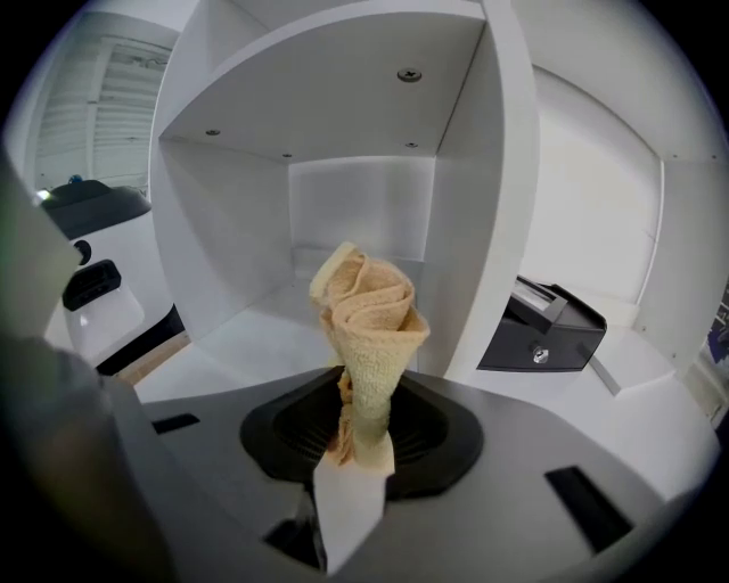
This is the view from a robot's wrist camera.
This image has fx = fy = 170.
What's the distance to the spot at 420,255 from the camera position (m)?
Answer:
In this image, the depth of the spot at 420,255 is roughly 0.285 m.
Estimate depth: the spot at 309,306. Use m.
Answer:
In this image, the depth of the spot at 309,306 is roughly 0.254 m.
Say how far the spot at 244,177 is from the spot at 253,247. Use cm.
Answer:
Between the spot at 244,177 and the spot at 253,247, the distance is 10.6 cm.
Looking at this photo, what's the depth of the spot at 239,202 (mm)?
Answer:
Along the camera's viewing axis, the spot at 239,202 is 195 mm out.
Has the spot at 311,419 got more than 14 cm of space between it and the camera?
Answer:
no
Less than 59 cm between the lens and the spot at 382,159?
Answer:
yes
